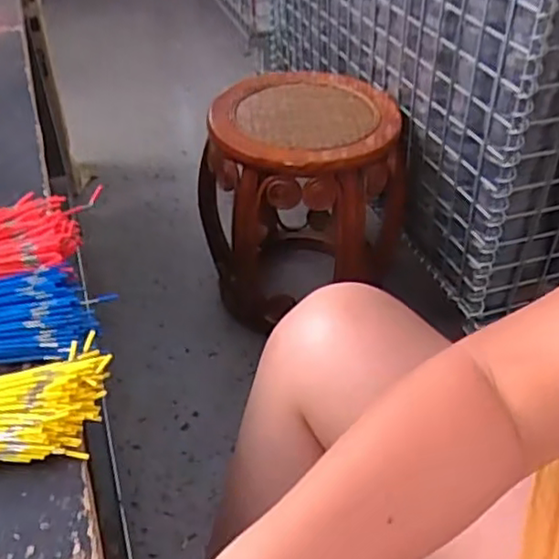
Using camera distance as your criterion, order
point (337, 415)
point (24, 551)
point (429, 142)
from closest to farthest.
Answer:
point (24, 551) < point (337, 415) < point (429, 142)

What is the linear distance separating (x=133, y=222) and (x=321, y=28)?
56.6 cm

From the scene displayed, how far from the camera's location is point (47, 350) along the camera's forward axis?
0.449 meters

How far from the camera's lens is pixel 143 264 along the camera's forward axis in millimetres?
1355

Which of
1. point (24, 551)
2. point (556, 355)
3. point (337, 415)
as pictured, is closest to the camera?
point (556, 355)

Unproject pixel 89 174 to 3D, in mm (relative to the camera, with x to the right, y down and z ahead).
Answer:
(-457, -251, 1622)

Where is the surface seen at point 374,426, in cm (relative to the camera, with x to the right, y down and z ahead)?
(4.3, 6.7, 30.2)

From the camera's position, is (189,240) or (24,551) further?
(189,240)

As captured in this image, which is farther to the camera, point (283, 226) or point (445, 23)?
point (283, 226)

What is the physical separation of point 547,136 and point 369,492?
0.744 meters

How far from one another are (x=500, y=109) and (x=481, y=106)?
0.048 metres

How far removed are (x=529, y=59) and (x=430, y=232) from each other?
1.256 ft

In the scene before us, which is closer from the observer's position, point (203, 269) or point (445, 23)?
point (445, 23)

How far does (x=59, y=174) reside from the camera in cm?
135.5

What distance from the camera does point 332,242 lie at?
54.22 inches

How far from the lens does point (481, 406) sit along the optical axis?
1.006ft

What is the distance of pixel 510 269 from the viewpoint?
3.405ft

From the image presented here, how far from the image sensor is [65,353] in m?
0.449

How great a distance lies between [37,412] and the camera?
0.391m

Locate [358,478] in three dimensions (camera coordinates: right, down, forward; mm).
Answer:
(34, 84, 279)

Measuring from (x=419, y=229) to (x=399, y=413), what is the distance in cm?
89.5

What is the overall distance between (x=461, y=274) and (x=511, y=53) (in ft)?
1.209

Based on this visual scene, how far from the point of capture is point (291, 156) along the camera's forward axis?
99.1 centimetres
